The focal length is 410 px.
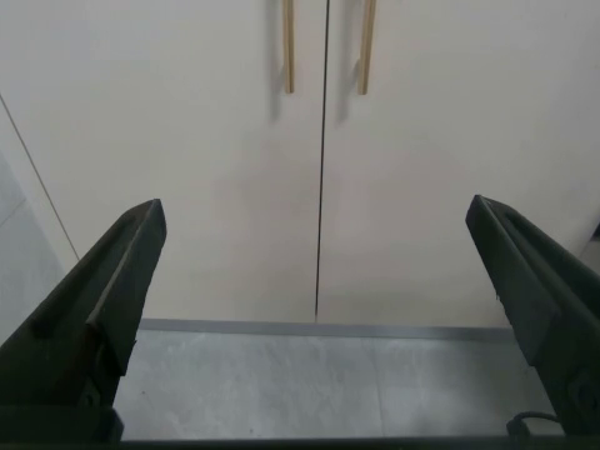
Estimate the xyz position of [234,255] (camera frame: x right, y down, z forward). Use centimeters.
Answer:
(-10.7, 5.0, 66.2)

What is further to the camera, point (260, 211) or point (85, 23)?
point (260, 211)

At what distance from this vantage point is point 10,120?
513 millimetres

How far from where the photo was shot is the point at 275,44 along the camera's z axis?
45.0 cm

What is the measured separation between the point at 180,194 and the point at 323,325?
0.419 m

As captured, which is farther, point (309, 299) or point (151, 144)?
point (309, 299)

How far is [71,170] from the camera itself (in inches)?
22.03

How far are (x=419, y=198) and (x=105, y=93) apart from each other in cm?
42.7

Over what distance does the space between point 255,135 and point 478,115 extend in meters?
0.271

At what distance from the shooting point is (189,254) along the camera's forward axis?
66.0 cm

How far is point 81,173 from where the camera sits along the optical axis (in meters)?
0.561

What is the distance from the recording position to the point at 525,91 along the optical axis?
48.0 centimetres

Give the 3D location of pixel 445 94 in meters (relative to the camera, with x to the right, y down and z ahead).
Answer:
(0.168, -0.151, 0.484)

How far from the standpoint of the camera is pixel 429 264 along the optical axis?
665 millimetres

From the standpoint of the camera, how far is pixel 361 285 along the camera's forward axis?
70.5cm

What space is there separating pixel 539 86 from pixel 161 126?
449 millimetres

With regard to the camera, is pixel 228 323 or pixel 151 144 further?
pixel 228 323
